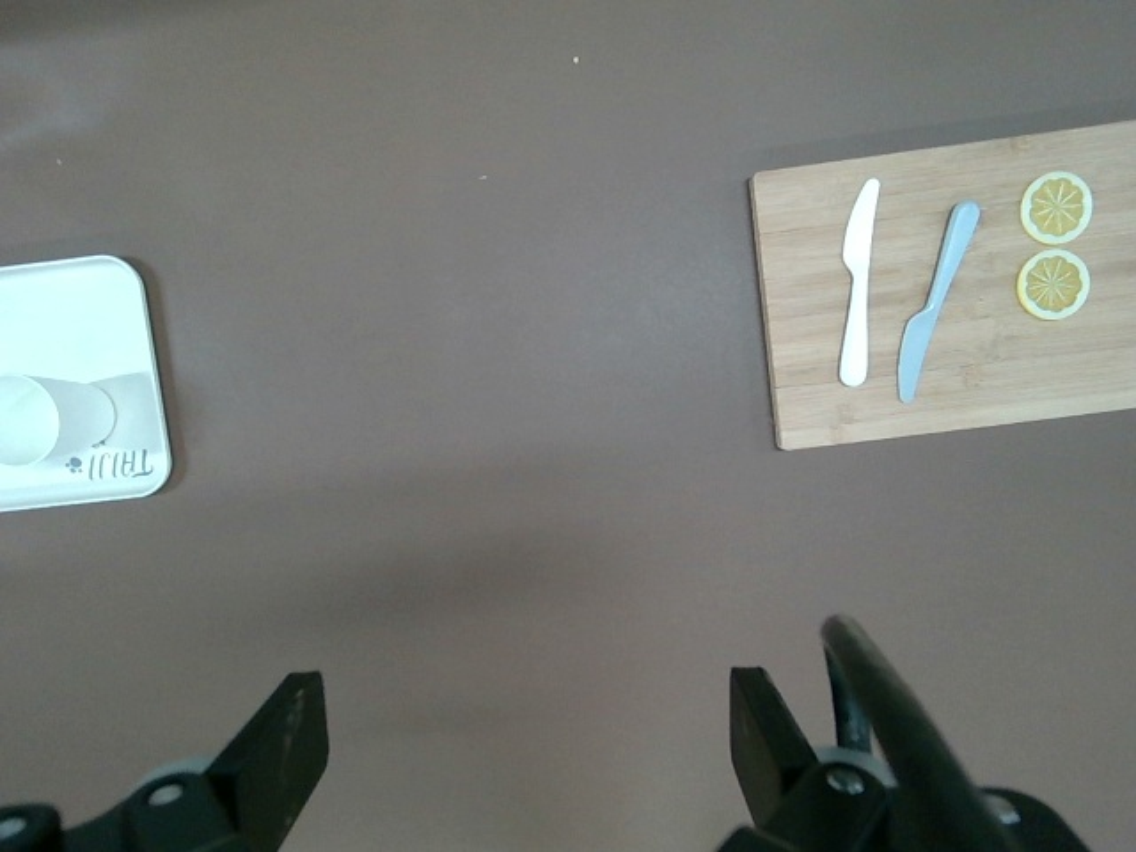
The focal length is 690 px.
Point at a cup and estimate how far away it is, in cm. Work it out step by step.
Location: (36, 421)
Endpoints: (57, 380), (57, 455)
Apparent size = 455 - 380 = 75 px
Real size ≈ 6.2 cm
Depth = focal length × real size / apparent size = 690 × 6.2 / 75 = 57.0 cm
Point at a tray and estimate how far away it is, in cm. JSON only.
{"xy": [107, 302], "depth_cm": 61.5}
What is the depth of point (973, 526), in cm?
60.9
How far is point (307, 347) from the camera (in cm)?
61.8
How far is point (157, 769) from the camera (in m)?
0.658
